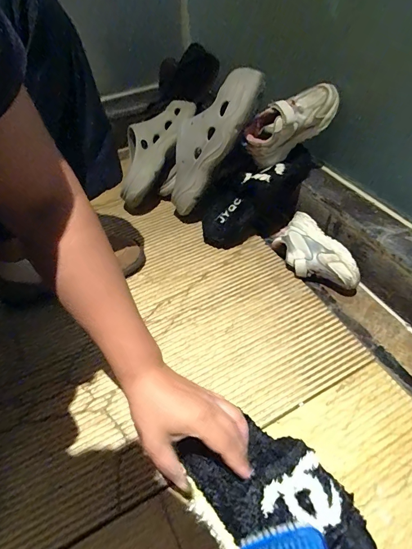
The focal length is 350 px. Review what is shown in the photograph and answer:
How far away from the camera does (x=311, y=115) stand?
58.0 centimetres

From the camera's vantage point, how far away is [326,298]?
2.016ft

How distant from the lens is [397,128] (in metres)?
0.547

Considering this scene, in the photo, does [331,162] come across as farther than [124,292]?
Yes

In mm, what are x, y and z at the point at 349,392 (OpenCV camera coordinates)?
(203, 167, 489)

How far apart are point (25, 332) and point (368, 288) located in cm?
57.1

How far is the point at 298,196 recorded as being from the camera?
2.264 ft

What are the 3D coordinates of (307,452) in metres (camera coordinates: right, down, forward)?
(0.105, 0.185, 0.360)

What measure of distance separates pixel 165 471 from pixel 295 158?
0.545 m

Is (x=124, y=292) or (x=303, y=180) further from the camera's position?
(x=303, y=180)

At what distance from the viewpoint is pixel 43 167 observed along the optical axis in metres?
0.329

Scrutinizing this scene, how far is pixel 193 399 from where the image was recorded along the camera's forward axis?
0.369m

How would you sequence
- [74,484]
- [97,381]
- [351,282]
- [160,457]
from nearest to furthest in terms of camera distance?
[160,457] < [74,484] < [97,381] < [351,282]

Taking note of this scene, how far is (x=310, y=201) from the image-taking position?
654 mm

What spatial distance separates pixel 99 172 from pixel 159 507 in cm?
44.0

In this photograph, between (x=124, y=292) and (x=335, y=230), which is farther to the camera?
(x=335, y=230)

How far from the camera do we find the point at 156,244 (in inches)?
27.70

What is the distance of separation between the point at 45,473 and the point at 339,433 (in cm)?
37.9

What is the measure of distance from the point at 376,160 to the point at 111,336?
53.1 centimetres

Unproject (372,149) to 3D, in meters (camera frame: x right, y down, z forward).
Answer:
(0.288, -0.215, 0.600)

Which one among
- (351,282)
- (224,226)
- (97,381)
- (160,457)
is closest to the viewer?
(160,457)

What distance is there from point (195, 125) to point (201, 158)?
56 millimetres

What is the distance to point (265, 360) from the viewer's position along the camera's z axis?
52.6 cm
